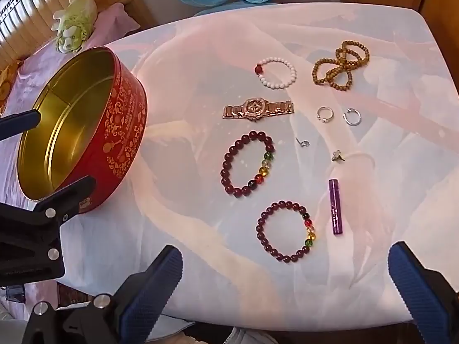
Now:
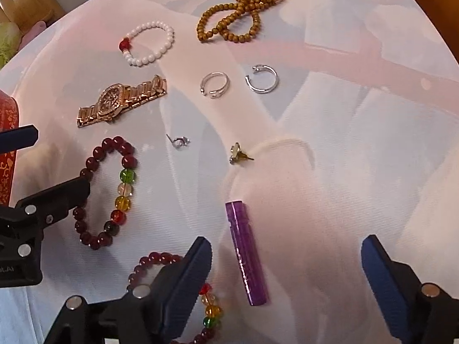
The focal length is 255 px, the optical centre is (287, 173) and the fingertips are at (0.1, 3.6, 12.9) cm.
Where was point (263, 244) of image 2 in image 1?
[344, 204]
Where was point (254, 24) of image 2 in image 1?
[348, 80]
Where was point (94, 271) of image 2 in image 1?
[229, 211]
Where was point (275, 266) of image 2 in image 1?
[348, 216]
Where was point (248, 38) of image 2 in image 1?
[345, 89]
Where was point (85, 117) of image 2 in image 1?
[230, 112]
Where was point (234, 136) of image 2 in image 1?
[335, 146]
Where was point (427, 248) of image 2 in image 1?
[426, 223]
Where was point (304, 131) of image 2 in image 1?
[372, 150]
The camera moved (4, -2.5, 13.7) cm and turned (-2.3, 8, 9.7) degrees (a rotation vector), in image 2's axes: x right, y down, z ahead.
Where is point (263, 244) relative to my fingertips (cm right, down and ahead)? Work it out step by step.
In image 1: (344, 204)
Lens distortion: small
Without the rotation = (344, 204) rotated by (2.3, -8, -9.7) degrees = (311, 186)
Parallax in y = 186 − 244 = -58 px
Pixels from centre = 186 − 173 = 13 px
Depth = (focal length × move down − pixels from centre × move ahead) / parallax = (255 × (-2.5) − 13 × 13.7) / (-58) = (-637.5 − 178.1) / (-58) = -815.6 / (-58) = 14.1 cm
Right of the camera ≈ -1.4 cm
Down from the camera ≈ 4.1 cm
From the fingertips = (right, down, depth) − fingertips = (-1.4, 4.1, 14.1) − (0.1, 3.6, 12.9) = (-1.5, 0.5, 1.2) cm
Between the fingers? maybe
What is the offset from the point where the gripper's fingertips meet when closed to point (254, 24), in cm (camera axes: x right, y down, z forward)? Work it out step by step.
In image 1: (348, 80)
Lens distortion: too large to triangulate
Depth ≈ 17.5 cm
Right of the camera ≈ -2.6 cm
Down from the camera ≈ -11.7 cm
From the fingertips = (right, down, depth) − fingertips = (-2.6, -11.7, 17.5) − (0.1, 3.6, 12.9) = (-2.7, -15.3, 4.6) cm
Between the fingers? no
